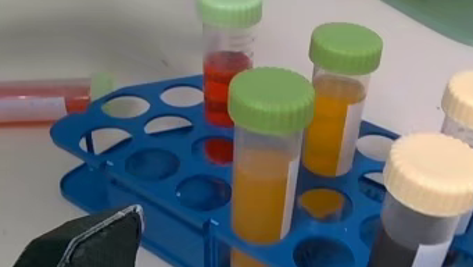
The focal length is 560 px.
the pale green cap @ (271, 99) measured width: 32 mm.
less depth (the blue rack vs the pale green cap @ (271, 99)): The pale green cap.
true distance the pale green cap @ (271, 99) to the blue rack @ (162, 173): 107 mm.
